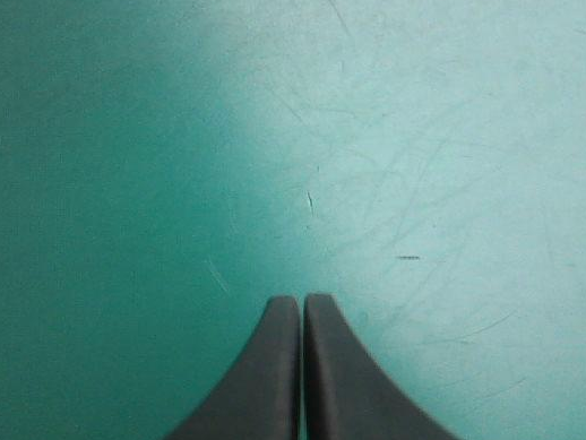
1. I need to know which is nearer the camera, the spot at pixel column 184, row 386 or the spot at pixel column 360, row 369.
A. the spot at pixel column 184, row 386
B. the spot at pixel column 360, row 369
B
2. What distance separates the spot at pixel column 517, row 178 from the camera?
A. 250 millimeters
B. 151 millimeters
A
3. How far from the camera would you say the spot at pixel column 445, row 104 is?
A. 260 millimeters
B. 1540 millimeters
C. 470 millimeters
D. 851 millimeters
A
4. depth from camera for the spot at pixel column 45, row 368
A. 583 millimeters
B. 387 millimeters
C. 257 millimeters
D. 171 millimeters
C
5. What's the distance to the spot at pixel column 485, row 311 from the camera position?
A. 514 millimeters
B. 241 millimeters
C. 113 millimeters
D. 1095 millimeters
B
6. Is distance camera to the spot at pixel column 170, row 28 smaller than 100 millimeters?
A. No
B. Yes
A
